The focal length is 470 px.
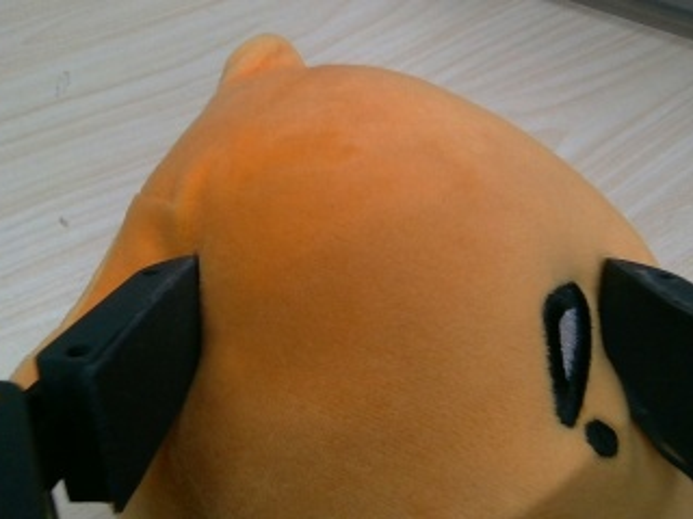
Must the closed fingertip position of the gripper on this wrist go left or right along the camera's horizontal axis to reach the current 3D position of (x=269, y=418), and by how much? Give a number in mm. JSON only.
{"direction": "left", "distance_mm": 26}

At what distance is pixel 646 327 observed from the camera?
8.1cm

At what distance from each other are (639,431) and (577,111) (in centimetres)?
18.0

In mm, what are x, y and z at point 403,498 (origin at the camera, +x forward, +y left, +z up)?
(79, -10, -41)

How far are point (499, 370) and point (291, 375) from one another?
38mm

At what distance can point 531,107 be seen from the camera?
0.731 feet

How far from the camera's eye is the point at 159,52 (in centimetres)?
23.9

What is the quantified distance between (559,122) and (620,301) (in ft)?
0.51

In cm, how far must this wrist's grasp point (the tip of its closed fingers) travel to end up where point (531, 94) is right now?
16.4

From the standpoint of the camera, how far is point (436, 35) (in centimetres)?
24.6

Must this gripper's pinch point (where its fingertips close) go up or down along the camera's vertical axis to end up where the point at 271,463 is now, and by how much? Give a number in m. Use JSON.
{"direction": "down", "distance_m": 0.029}

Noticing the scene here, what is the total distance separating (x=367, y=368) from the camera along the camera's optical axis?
3.37 inches

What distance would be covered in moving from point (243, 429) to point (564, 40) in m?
0.26

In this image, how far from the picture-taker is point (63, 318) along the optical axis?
16.5 centimetres

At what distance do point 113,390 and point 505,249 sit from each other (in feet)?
0.24

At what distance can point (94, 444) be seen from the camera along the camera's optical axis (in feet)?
0.20

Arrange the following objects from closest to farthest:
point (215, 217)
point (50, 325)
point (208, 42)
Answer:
point (215, 217)
point (50, 325)
point (208, 42)

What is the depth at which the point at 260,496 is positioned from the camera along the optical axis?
85 millimetres

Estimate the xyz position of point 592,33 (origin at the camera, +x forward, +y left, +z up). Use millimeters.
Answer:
(248, -132, 122)

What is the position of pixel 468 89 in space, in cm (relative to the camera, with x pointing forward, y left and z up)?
(22.8, -6.0, 8.3)

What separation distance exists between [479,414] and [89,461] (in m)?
0.06

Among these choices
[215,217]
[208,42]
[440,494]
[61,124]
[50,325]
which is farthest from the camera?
[208,42]

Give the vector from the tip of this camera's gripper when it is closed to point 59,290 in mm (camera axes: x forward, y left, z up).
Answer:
(65, 120, -4)

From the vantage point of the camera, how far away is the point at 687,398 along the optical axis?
2.84 inches

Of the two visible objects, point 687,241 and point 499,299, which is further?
point 687,241

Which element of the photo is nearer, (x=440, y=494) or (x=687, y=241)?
(x=440, y=494)
